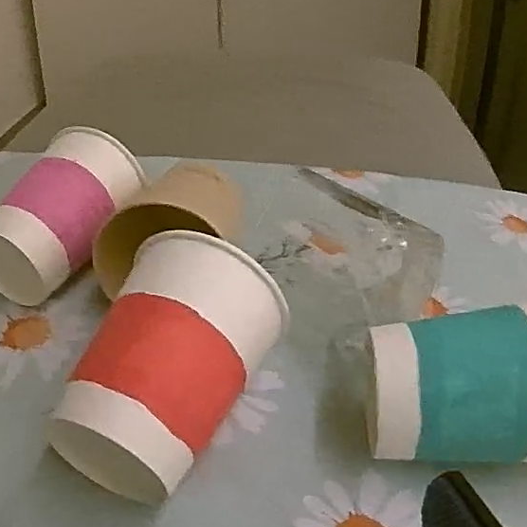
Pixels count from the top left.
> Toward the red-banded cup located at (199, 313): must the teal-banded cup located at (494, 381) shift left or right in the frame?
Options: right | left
left
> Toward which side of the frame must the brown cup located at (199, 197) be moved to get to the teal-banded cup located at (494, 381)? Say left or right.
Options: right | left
right
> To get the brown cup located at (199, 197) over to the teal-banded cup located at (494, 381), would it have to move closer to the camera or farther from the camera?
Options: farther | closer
closer
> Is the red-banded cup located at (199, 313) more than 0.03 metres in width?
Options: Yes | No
Yes
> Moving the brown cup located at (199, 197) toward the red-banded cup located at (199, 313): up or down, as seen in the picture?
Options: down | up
down
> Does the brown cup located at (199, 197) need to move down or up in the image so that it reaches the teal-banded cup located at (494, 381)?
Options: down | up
down
